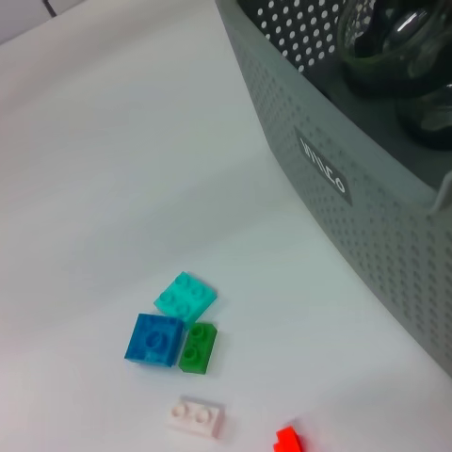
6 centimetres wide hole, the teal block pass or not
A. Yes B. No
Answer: A
